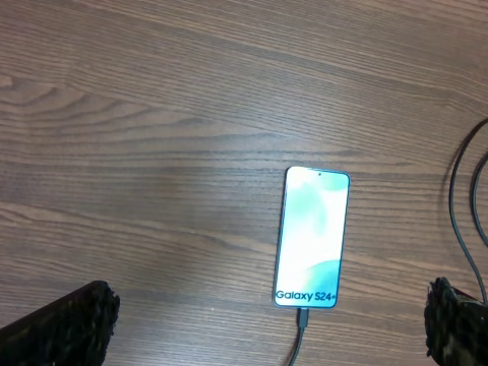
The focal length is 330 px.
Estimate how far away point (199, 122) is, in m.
0.360
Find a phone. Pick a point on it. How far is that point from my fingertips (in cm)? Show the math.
Where the fingertips would meet: at (271, 300), depth: about 9.5 cm
Phone: at (316, 192), depth: about 37.7 cm
Ahead = object depth - fingertip depth = 37.7 - 9.5 = 28.2 cm
Right of the fingertips: about 4.8 cm
Down from the fingertips: about -2.3 cm
Total distance = sqrt(ahead^2 + right^2 + down^2) = sqrt(28.2^2 + 4.8^2 + (-2.3)^2) = 28.7 cm
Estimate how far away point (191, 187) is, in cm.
35.9
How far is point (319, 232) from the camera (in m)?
0.378
